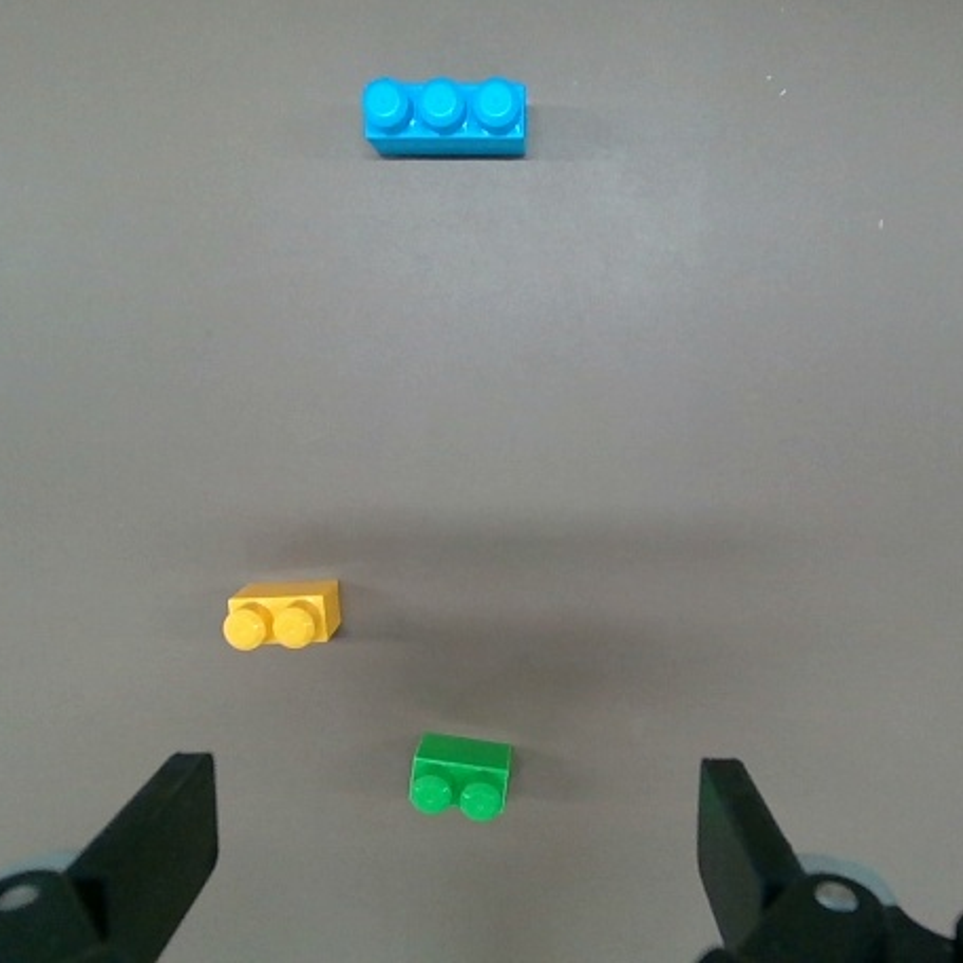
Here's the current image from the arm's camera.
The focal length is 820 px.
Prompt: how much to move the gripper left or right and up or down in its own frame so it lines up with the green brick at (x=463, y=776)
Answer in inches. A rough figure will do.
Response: 1 in left / 7 in down

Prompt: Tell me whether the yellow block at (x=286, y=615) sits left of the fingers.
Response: yes

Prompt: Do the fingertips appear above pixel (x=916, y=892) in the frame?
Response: yes

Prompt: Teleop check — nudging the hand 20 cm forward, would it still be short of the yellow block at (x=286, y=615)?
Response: yes

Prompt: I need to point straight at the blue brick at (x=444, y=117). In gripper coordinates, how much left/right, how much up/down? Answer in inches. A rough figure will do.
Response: 1 in left / 9 in up

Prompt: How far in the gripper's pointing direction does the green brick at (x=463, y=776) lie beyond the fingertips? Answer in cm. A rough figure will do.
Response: 35 cm

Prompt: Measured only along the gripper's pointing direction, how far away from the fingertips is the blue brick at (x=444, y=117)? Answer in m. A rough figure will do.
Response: 0.32 m

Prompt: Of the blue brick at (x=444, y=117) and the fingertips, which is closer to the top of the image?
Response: the blue brick at (x=444, y=117)

